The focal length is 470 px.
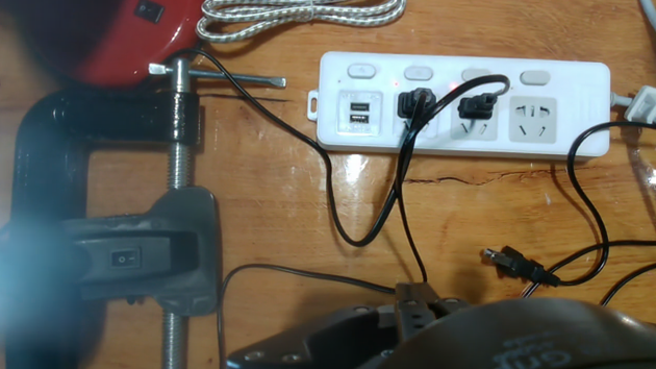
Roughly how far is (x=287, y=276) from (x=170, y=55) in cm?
19.0

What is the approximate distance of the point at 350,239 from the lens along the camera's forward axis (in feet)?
1.21

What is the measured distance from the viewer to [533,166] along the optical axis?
1.216 feet

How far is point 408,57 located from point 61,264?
27.8 centimetres

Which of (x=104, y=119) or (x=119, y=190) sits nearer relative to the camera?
(x=104, y=119)

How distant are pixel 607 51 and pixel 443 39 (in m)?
0.13

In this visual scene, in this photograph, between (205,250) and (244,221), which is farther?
(244,221)

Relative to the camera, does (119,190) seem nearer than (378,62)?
No

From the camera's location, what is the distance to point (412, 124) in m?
0.33

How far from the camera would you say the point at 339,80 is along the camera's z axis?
34.7cm

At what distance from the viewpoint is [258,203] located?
37.3 centimetres

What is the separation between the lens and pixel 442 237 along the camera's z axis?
369mm

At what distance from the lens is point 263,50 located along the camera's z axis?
380mm

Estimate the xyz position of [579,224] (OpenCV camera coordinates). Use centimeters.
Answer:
(19.7, 3.1, 36.8)

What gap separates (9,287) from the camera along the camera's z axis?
320mm

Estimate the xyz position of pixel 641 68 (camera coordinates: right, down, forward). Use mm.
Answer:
(251, -93, 375)

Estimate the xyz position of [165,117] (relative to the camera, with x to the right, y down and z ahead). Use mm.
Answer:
(-119, -49, 347)

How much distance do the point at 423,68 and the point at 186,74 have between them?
0.576 feet

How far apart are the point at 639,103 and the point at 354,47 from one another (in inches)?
8.63

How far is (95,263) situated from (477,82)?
11.44 inches

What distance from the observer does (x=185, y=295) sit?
1.111 feet
